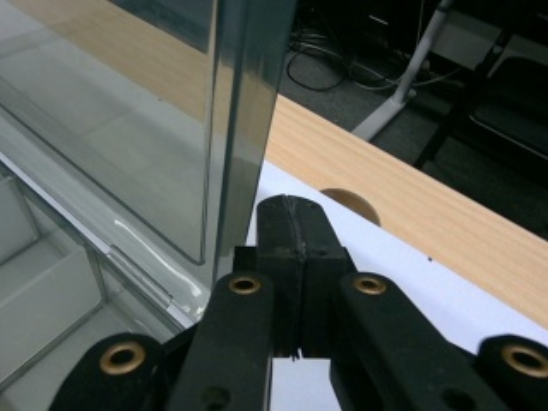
Question: I'm trying to tell which is farther from the camera, point [326, 391] or point [389, 182].
a. point [389, 182]
b. point [326, 391]
Answer: a. point [389, 182]

Question: Depth to point [351, 168], please.
a. 51.8 cm
b. 171.1 cm
c. 28.5 cm
d. 94.2 cm
Answer: c. 28.5 cm

Question: Depth to point [437, 381], please.
a. 1.1 cm
b. 5.0 cm
c. 2.3 cm
d. 0.5 cm
Answer: b. 5.0 cm

